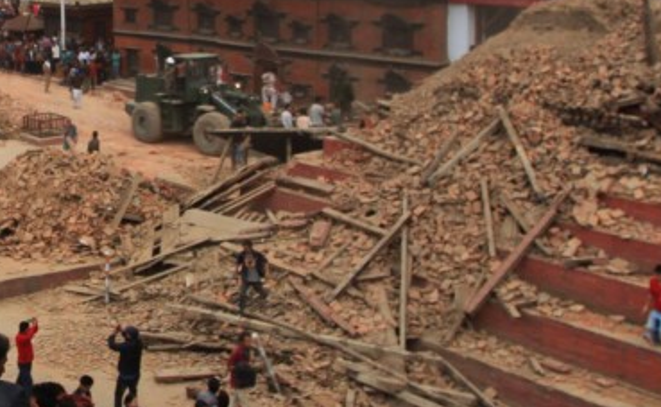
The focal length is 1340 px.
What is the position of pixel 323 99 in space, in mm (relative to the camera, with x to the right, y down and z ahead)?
(-244, -3442, 44380)

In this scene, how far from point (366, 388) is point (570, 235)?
13.2 feet

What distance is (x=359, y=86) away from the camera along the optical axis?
43.3 metres

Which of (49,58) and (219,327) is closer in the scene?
(219,327)

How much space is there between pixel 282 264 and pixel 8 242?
6801 millimetres

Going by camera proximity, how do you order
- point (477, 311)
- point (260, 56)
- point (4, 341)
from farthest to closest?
point (260, 56)
point (477, 311)
point (4, 341)

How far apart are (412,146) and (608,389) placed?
747 centimetres

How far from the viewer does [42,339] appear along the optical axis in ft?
73.2

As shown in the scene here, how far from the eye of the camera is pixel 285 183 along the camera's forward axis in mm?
26680

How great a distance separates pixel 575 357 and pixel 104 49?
39.7 metres

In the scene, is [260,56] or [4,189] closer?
[4,189]

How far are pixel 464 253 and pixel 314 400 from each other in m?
3.88

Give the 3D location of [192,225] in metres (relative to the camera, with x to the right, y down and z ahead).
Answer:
(-2.71, 0.42, 26.23)

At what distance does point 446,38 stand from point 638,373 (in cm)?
2348

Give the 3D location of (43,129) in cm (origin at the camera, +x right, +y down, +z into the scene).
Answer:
(-911, -232, 4208)

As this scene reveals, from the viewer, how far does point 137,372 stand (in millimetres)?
18107

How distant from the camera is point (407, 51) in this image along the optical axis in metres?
42.0

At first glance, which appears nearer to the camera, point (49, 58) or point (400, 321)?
point (400, 321)

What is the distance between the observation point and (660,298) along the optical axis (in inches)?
730

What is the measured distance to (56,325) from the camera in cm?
2312

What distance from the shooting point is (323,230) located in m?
23.7

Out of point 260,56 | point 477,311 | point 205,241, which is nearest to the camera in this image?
point 477,311

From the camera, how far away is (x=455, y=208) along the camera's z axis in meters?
22.6
